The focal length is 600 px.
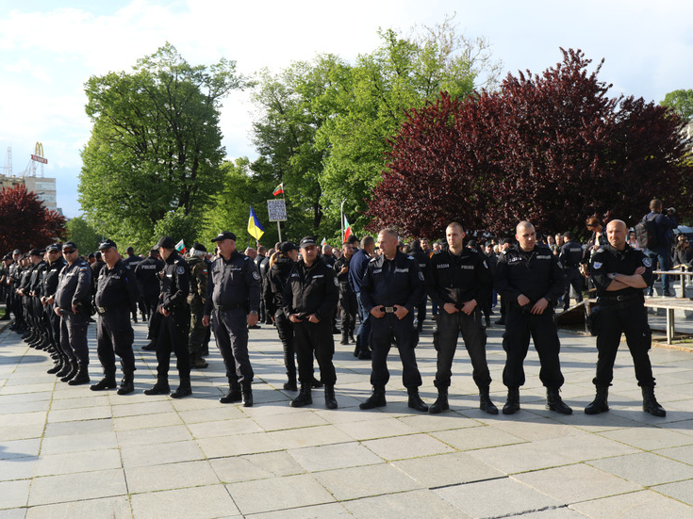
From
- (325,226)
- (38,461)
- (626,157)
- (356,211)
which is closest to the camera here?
(38,461)

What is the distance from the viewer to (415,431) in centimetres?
592

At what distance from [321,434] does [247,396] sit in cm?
164

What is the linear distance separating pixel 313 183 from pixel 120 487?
122 ft

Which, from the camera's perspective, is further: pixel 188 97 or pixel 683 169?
pixel 188 97

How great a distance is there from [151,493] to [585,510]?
3.03m

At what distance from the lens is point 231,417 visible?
6636 millimetres

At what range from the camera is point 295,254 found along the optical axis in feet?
31.7

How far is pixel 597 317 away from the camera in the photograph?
6.61 m

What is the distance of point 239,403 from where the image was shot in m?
7.34

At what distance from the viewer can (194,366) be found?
10.0 metres

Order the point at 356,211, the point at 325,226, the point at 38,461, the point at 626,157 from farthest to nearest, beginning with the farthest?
1. the point at 325,226
2. the point at 356,211
3. the point at 626,157
4. the point at 38,461

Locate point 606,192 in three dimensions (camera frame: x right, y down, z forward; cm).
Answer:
(743, -191, 1758)

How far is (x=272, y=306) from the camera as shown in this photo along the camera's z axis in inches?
318

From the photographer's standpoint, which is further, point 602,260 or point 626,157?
point 626,157

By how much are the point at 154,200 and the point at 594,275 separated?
31541 mm

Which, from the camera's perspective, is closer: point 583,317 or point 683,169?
point 583,317

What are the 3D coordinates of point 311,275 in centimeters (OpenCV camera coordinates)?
(-42, 19, 728)

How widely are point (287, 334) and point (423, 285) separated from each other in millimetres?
2155

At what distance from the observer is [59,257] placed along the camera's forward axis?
10024mm

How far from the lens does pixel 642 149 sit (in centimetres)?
1837

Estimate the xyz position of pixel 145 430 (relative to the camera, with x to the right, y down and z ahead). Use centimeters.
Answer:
(-206, 176, 612)

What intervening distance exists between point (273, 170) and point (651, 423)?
130 feet
